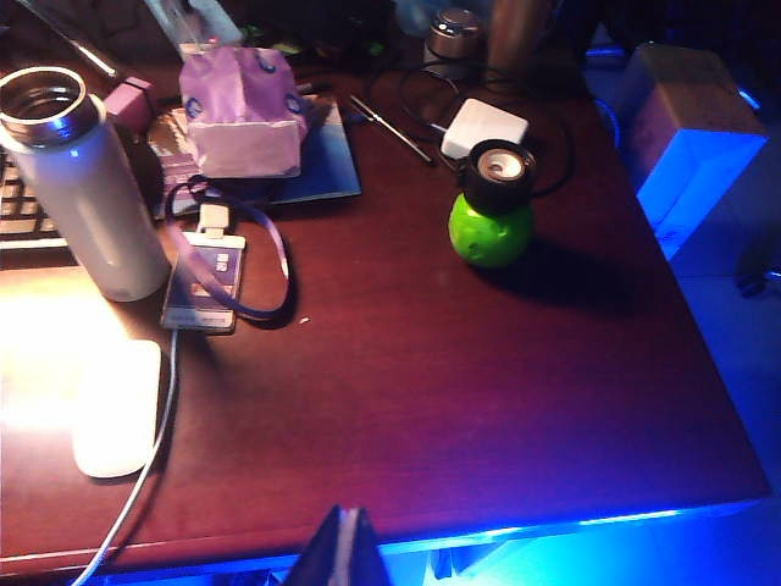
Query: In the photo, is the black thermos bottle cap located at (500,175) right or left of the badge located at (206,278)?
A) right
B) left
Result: A
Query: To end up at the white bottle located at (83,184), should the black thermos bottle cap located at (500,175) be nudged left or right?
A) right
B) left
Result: B
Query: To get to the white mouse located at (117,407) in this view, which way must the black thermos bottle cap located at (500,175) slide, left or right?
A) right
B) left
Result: B
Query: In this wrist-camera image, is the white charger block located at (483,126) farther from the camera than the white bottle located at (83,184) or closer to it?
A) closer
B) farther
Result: B
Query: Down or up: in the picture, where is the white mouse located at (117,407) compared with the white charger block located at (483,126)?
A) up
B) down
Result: B
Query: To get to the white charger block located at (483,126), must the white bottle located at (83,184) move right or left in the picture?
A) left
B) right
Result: B
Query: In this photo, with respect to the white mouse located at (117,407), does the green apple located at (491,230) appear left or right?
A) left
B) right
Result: B
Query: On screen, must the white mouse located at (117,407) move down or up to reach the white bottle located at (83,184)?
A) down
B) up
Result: B
